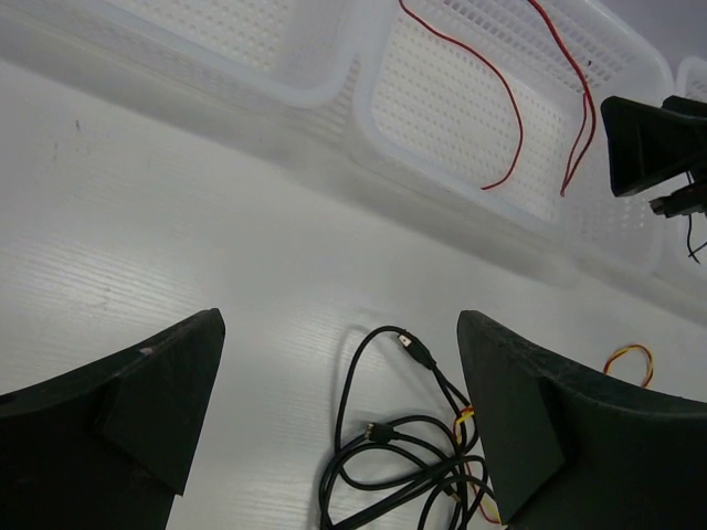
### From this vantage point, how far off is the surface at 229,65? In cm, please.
26.9 centimeters

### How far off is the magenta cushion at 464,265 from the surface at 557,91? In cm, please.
There isn't a magenta cushion in this view.

